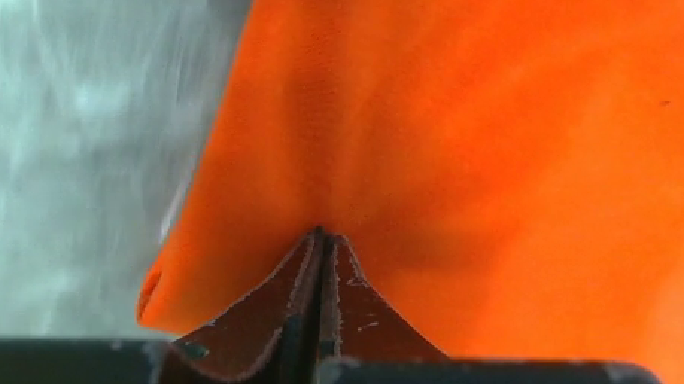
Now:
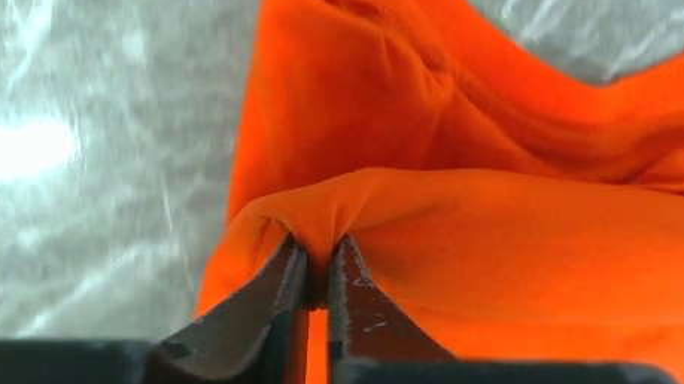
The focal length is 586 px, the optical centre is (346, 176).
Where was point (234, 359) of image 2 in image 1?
on the gripper
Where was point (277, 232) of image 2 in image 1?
moved
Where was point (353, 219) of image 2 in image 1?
moved
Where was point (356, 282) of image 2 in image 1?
on the gripper
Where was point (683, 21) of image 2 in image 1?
out of view
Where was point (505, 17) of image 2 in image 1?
out of view
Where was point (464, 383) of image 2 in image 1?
on the gripper
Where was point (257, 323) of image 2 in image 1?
on the gripper
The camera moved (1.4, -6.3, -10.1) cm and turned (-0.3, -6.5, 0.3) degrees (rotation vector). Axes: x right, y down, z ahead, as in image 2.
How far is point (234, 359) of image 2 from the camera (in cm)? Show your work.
Match in image 1: it moves with the camera, so can't triangulate
Depth by eye ≈ 7.2 cm
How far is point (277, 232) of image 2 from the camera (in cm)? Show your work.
Match in image 1: it moved, so can't triangulate
Depth by eye ≈ 14.7 cm
